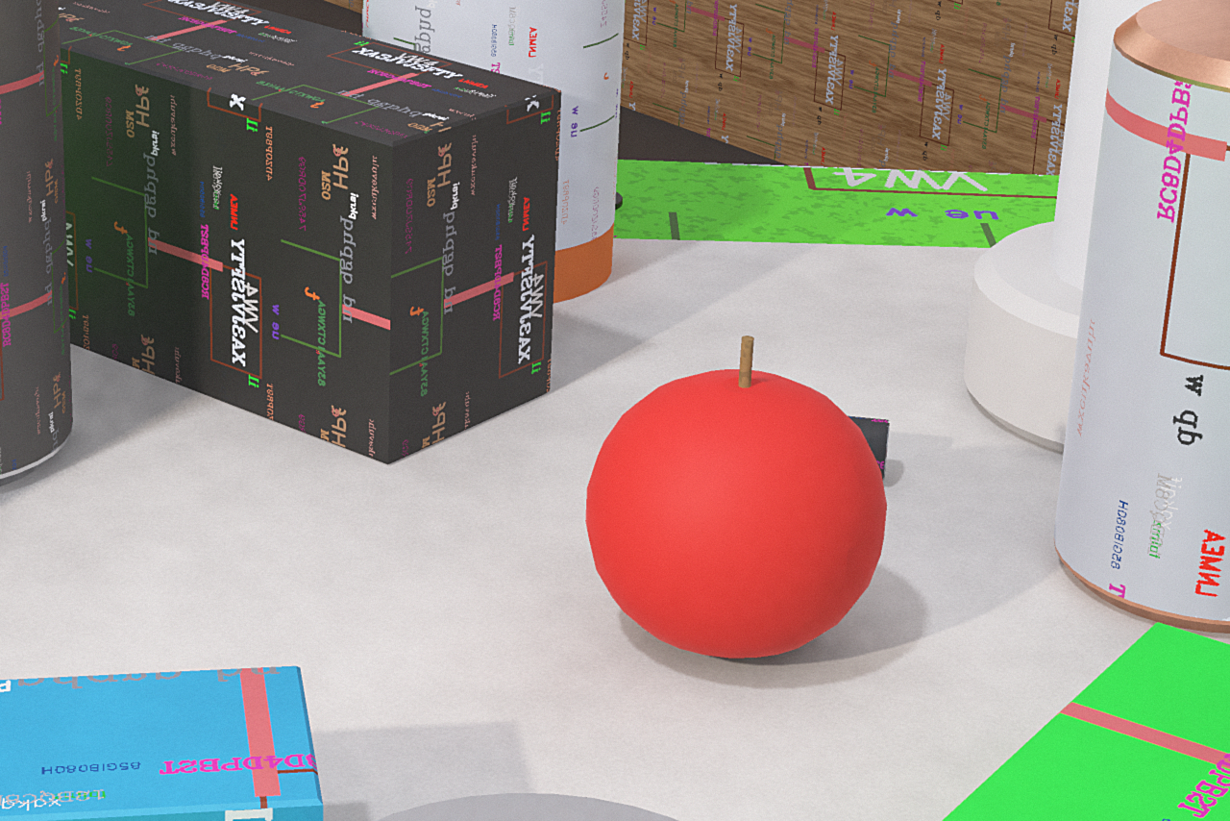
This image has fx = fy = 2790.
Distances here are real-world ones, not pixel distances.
I'm wondering how far pixel x=644, y=426 is from pixel x=122, y=226. Tell me briefly.
18.5 centimetres or so.

Work out which of pixel x=122, y=226 and pixel x=694, y=538 is closer to the camera. Tell me briefly.
Pixel x=694, y=538 is closer.

How much further from the camera does pixel x=620, y=228 appear to be than pixel x=1216, y=249? Tell me briefly.
Estimated 25.1 centimetres.

Report the depth value at pixel x=644, y=426. Tell me briefly.
Roughly 54.8 centimetres.

